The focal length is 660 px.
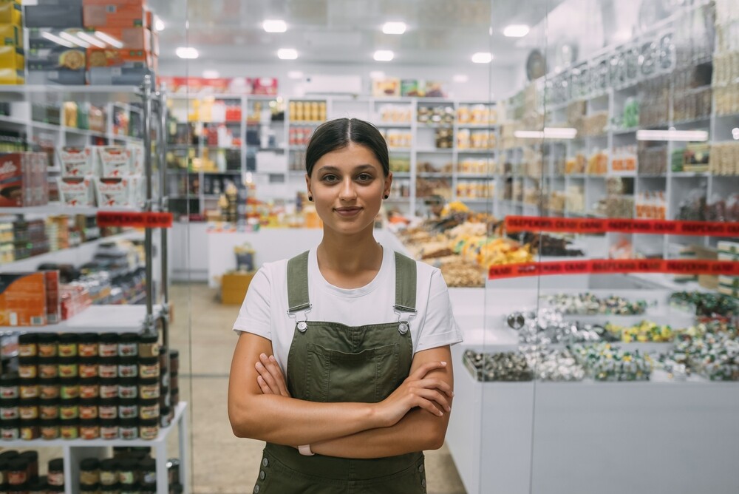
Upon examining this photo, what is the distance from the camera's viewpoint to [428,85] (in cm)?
933

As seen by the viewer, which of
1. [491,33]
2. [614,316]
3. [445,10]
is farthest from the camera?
[445,10]

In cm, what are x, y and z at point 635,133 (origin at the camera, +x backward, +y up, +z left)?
(-292, 50, -118)

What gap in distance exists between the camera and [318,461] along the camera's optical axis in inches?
52.0

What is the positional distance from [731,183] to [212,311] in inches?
235

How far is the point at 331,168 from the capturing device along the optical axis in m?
1.29

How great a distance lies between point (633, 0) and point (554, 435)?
6.45ft

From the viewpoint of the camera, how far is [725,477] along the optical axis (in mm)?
2500

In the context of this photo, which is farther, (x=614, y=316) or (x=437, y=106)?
(x=437, y=106)

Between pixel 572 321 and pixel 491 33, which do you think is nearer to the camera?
pixel 491 33

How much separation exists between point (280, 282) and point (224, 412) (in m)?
3.08

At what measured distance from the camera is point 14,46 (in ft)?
8.55

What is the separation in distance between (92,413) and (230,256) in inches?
224

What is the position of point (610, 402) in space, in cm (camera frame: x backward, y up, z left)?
(-257, -61, -94)

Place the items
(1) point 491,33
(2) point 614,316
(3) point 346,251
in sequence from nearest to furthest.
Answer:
1. (3) point 346,251
2. (1) point 491,33
3. (2) point 614,316

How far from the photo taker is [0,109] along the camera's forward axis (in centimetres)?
483

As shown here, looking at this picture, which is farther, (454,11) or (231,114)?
(231,114)

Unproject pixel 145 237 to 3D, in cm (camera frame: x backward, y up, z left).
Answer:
(-267, 4, 90)

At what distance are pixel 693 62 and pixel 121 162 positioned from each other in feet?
7.55

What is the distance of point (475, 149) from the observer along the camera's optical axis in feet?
30.6

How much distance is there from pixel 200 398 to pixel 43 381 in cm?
198

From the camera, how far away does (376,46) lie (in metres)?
8.77

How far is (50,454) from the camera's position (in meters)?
3.14
